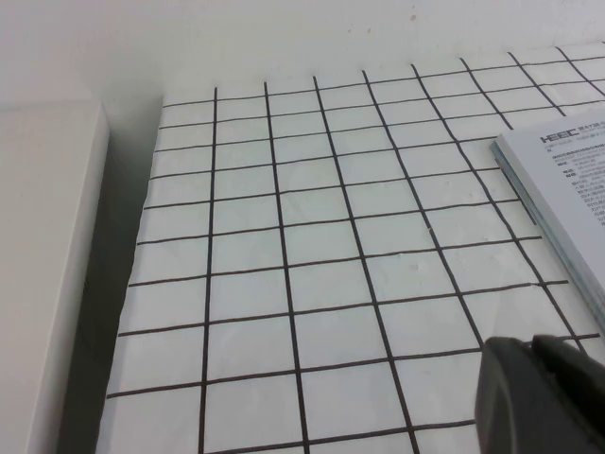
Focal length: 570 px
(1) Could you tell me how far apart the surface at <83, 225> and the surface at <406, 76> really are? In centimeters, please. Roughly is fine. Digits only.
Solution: 33
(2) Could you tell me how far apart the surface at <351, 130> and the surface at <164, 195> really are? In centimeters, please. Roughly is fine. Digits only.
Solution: 17
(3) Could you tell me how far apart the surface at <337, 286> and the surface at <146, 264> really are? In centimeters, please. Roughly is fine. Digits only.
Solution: 13
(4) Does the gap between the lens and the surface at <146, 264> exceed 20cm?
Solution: yes
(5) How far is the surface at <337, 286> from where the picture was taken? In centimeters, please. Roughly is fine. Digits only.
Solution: 35
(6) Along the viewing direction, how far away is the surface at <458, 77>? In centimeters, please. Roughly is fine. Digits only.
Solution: 55
